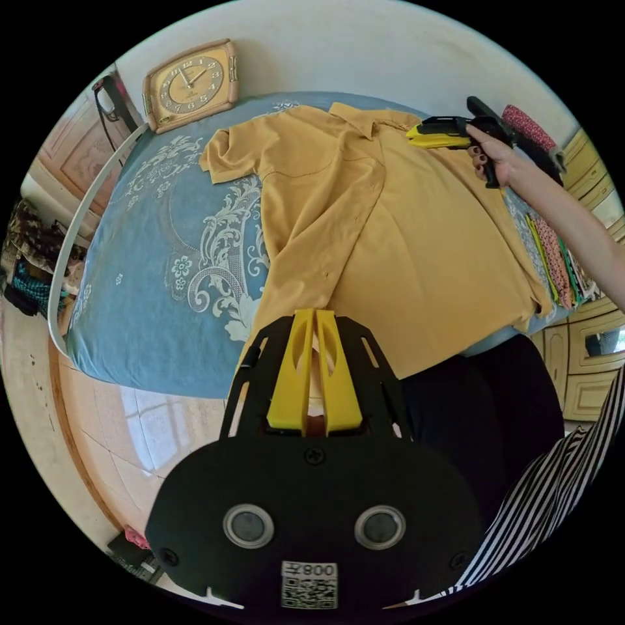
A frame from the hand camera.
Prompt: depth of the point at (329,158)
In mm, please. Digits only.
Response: 298

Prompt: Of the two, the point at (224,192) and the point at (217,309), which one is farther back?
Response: point at (224,192)

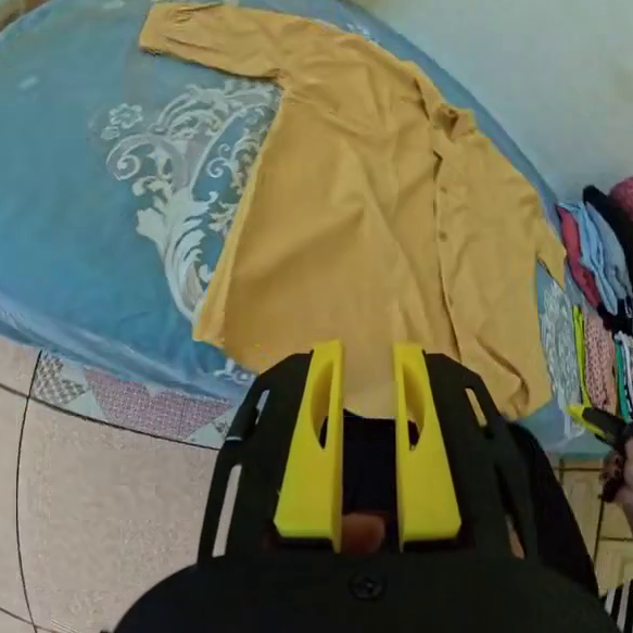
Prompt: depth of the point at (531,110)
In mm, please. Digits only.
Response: 768

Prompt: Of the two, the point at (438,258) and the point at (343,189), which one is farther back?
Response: point at (438,258)

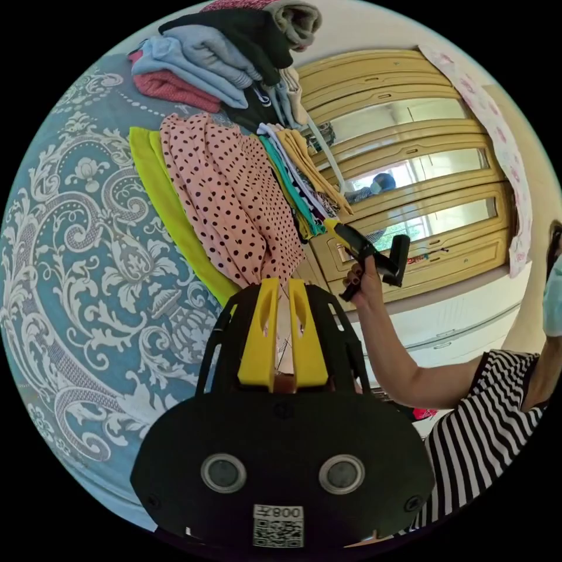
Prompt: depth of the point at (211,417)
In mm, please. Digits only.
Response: 43

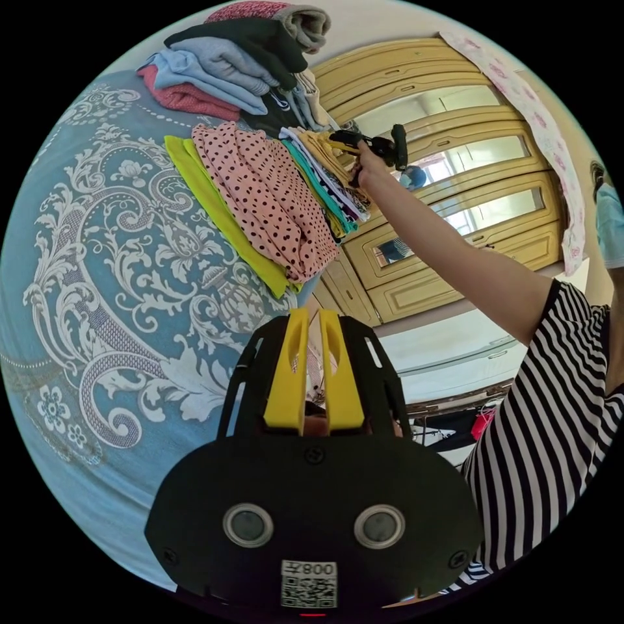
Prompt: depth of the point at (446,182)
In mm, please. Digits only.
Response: 743

